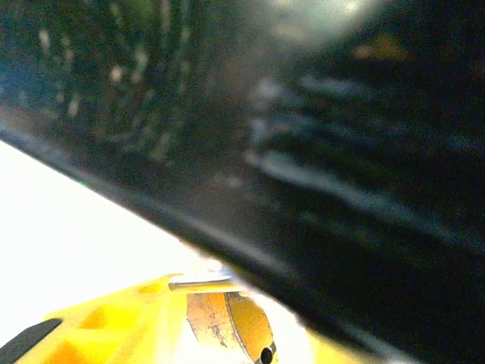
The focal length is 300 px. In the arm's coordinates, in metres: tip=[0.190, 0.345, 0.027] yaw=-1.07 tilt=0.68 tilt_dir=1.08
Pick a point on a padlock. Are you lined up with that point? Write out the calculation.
Padlock: pixel (227, 318)
Going straight down, the gripper lands at: (245, 288)
Offset right in the image ≈ -0.003 m
Offset up in the image ≈ -0.008 m
Image right, in the arm's axes = (cos(yaw), sin(yaw)) = (cos(-1.07), sin(-1.07)) = (0.480, -0.877)
Image up, in the arm's axes = (-sin(yaw), cos(yaw)) = (0.877, 0.480)
Move = offset right * image right + offset up * image up = -0.003 * (0.480, -0.877) + (-0.008) * (0.877, 0.480) = (-0.008, -0.001) m
Target = tip + move = (0.190, 0.345) + (-0.008, -0.001) = (0.182, 0.344) m
Distance to move = sqrt((-0.008)^2 + (-0.001)^2) = 0.008 m
Lined up (within 0.02 m)? 0.008 < 0.02, so yes
